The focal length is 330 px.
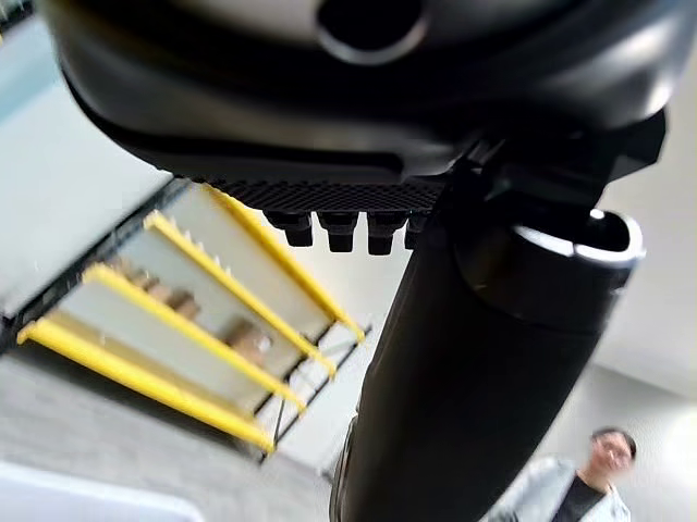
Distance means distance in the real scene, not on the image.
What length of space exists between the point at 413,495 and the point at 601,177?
3.11 inches

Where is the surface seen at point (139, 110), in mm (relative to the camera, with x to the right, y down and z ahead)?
(-41, -30, 60)

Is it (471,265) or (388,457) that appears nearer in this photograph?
(471,265)

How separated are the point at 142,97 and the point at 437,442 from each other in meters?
0.09

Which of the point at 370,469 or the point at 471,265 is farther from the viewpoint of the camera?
the point at 370,469

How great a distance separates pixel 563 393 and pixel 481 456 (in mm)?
21

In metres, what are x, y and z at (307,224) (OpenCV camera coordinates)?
(-0.023, -0.021, 0.139)

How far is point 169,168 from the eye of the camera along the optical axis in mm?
72

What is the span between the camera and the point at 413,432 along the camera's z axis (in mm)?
71

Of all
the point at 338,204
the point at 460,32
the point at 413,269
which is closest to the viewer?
the point at 460,32

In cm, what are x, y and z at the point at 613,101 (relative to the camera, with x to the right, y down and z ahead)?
(3.7, -2.6, 4.9)

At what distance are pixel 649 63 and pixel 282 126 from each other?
0.06 meters

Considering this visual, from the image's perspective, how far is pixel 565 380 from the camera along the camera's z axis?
0.06 m

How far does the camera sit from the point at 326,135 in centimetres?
5.8

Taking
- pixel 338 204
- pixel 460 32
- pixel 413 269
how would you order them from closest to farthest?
pixel 460 32
pixel 413 269
pixel 338 204

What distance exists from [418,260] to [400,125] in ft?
0.08

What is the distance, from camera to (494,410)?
64 mm

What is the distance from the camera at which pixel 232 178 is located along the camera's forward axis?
7.6 centimetres

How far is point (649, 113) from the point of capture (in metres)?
0.05

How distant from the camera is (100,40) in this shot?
0.05 metres

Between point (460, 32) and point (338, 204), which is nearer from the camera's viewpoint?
point (460, 32)

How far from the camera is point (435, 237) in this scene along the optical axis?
6.2cm

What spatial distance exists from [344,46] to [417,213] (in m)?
0.07
